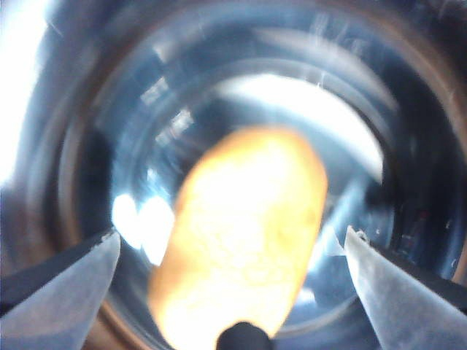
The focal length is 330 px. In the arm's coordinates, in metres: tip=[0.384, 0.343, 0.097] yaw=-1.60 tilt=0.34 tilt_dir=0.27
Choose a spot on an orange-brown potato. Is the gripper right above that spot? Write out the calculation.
Orange-brown potato: pixel (241, 238)
Where the gripper would land: (239, 237)
Gap right in the image ≈ 0.003 m
Gap up in the image ≈ 0.006 m
Image right, in the arm's axes = (cos(yaw), sin(yaw)) = (cos(-1.60), sin(-1.60)) = (-0.029, -1.000)
Image up, in the arm's axes = (-sin(yaw), cos(yaw)) = (1.000, -0.029)
Move = gap right · image right + gap up · image up = 0.003 · (-0.029, -1.000) + 0.006 · (1.000, -0.029) = (0.006, -0.003) m
Target = tip + move = (0.384, 0.343) + (0.006, -0.003) = (0.390, 0.340) m
Length of the move = √(0.006² + (-0.003)²) = 0.007 m
Lined up (within 0.02 m)? 0.007 < 0.02, so yes
